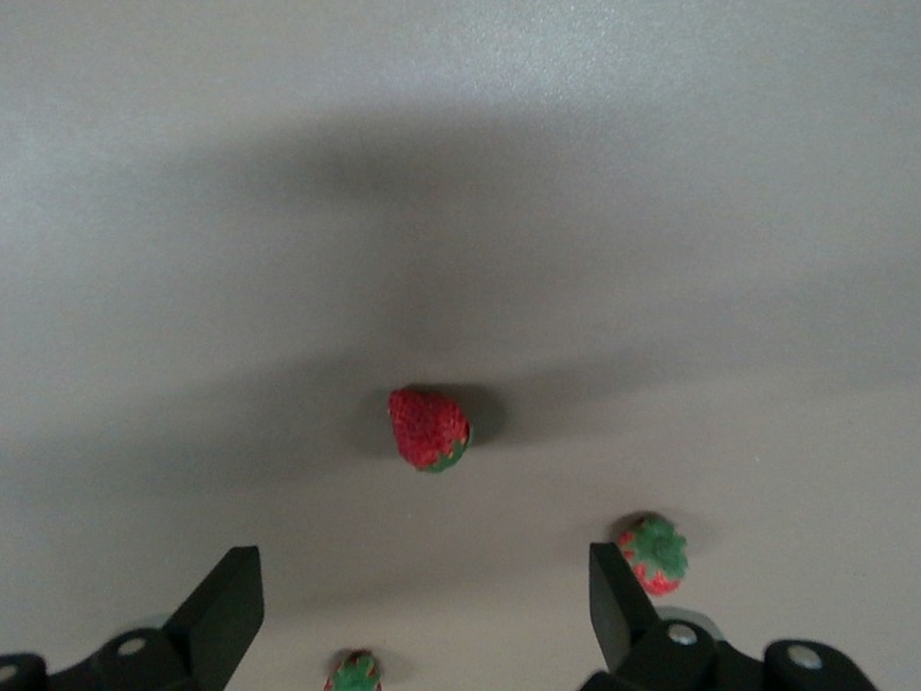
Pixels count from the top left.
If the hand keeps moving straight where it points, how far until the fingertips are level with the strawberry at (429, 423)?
Around 7.4 centimeters to go.
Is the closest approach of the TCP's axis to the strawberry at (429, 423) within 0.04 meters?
Yes.
